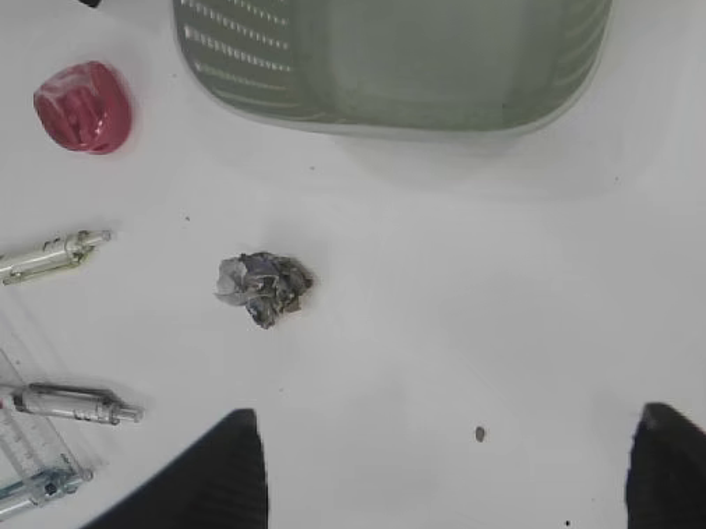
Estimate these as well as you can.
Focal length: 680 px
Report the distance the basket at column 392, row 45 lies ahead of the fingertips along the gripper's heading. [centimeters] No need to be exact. 24 cm
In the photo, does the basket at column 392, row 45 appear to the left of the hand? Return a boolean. true
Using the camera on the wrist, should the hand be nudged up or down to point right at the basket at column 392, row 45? up
